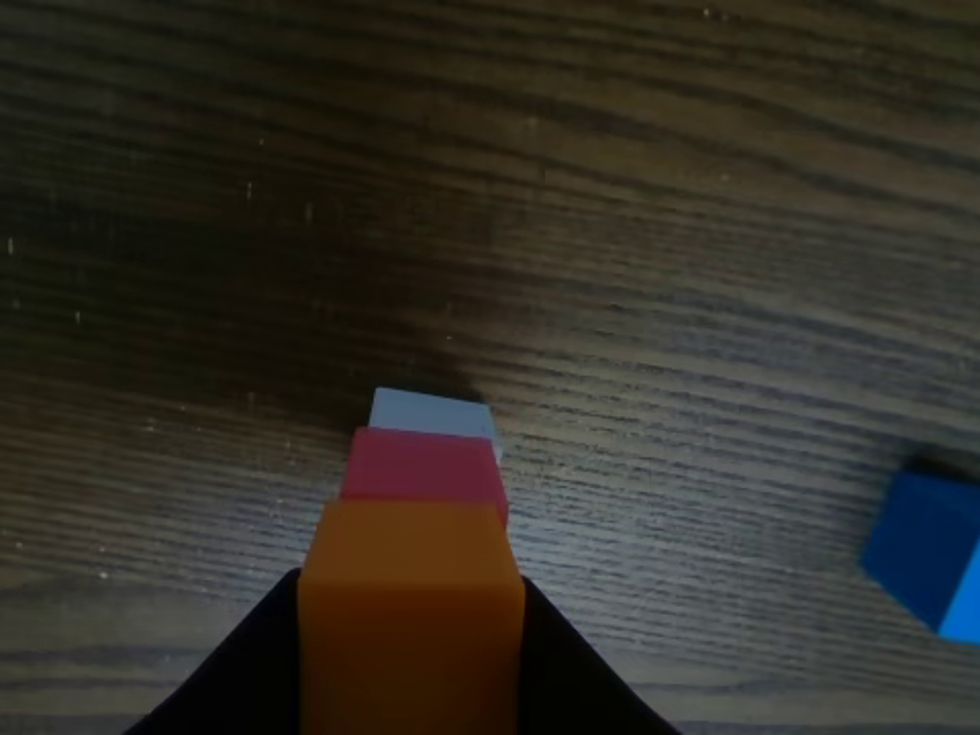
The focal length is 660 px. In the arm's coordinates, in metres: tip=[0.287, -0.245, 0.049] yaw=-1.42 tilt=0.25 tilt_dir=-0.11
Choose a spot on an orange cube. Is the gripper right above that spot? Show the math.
Orange cube: at (413, 609)
Going straight down, the gripper lands at: (401, 614)
Gap right in the picture ≈ 0.001 m
Gap up in the picture ≈ 0.013 m
Picture right, in the arm's axes = (cos(yaw), sin(yaw)) = (cos(-1.42), sin(-1.42)) = (0.150, -0.989)
Picture up, in the arm's axes = (-sin(yaw), cos(yaw)) = (0.989, 0.150)
Move = gap right × picture right + gap up × picture up = 0.001 × (0.150, -0.989) + 0.013 × (0.989, 0.150) = (0.013, 0.001) m
Goal = tip + move = (0.287, -0.245) + (0.013, 0.001) = (0.300, -0.244) m
Distance to move = √(0.013² + 0.001²) = 0.013 m
Lined up (within 0.02 m)? 0.013 < 0.02, so yes
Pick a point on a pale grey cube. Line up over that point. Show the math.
Pale grey cube: at (431, 415)
Going straight down, the gripper lands at: (401, 614)
Gap right in the picture ≈ 0.006 m
Gap up in the picture ≈ 0.015 m
Picture right, in the arm's axes = (cos(yaw), sin(yaw)) = (cos(-1.42), sin(-1.42)) = (0.150, -0.989)
Picture up, in the arm's axes = (-sin(yaw), cos(yaw)) = (0.989, 0.150)
Move = gap right × picture right + gap up × picture up = 0.006 × (0.150, -0.989) + 0.015 × (0.989, 0.150) = (0.016, -0.004) m
Goal = tip + move = (0.287, -0.245) + (0.016, -0.004) = (0.303, -0.249) m
Distance to move = √(0.016² + (-0.004)²) = 0.016 m
Lined up already (within 0.02 m)? 0.016 < 0.02, so yes
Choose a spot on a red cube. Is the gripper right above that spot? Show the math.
Red cube: at (425, 468)
Going straight down, the gripper lands at: (401, 614)
Gap right in the picture ≈ 0.003 m
Gap up in the picture ≈ 0.016 m
Picture right, in the arm's axes = (cos(yaw), sin(yaw)) = (cos(-1.42), sin(-1.42)) = (0.150, -0.989)
Picture up, in the arm's axes = (-sin(yaw), cos(yaw)) = (0.989, 0.150)
Move = gap right × picture right + gap up × picture up = 0.003 × (0.150, -0.989) + 0.016 × (0.989, 0.150) = (0.016, -0.001) m
Goal = tip + move = (0.287, -0.245) + (0.016, -0.001) = (0.303, -0.246) m
Distance to move = √(0.016² + (-0.001)²) = 0.016 m
Lined up (within 0.02 m)? 0.016 < 0.02, so yes
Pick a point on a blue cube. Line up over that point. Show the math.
Blue cube: at (970, 566)
Going straight down, the gripper lands at: (401, 614)
Gap right in the picture ≈ 0.112 m
Gap up in the picture ≈ -0.012 m (as if seen from straight overhead; perspective puts the point's pixel above the landing spot)
Picture right, in the arm's axes = (cos(yaw), sin(yaw)) = (cos(-1.42), sin(-1.42)) = (0.150, -0.989)
Picture up, in the arm's axes = (-sin(yaw), cos(yaw)) = (0.989, 0.150)
Move = gap right × picture right + gap up × picture up = 0.112 × (0.150, -0.989) + (-0.012) × (0.989, 0.150) = (0.005, -0.113) m
Goal = tip + move = (0.287, -0.245) + (0.005, -0.113) = (0.292, -0.358) m
Distance to move = √(0.005² + (-0.113)²) = 0.113 m
Lined up already (within 0.02 m)? 0.113 ≥ 0.02, so no
